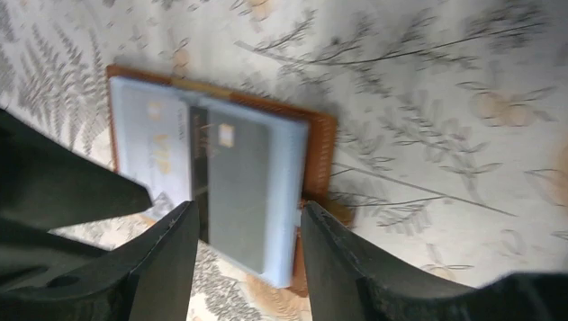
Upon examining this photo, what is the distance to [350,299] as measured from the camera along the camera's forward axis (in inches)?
2.96

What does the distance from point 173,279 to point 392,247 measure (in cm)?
11.5

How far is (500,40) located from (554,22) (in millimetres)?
15

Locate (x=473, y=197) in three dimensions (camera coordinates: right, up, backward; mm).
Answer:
(74, -14, -159)

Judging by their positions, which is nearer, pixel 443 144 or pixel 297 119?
pixel 443 144

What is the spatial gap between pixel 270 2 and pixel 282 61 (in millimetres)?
27

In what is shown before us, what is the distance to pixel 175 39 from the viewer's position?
210 millimetres

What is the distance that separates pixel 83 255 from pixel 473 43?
6.18 inches

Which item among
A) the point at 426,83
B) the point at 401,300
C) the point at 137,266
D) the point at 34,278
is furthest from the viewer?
the point at 426,83

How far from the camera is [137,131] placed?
9.25 inches

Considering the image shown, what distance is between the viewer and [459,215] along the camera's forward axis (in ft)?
0.54

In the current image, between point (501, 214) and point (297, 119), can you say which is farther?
point (297, 119)

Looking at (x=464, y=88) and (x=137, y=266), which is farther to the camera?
(x=464, y=88)

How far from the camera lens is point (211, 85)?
20.7 cm

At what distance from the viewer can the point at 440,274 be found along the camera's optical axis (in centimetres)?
17.6

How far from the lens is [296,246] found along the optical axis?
205mm

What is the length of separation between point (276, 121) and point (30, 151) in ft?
0.36

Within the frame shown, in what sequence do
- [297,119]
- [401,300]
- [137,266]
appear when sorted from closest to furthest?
[401,300] → [137,266] → [297,119]

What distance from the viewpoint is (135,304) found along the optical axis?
0.226 feet

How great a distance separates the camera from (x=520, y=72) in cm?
13.7

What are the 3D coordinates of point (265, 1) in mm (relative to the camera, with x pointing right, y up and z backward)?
(-9, 72, -176)

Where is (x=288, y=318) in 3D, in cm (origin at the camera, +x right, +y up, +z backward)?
(0.2, -9.6, -23.6)

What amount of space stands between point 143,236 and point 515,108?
13.0cm
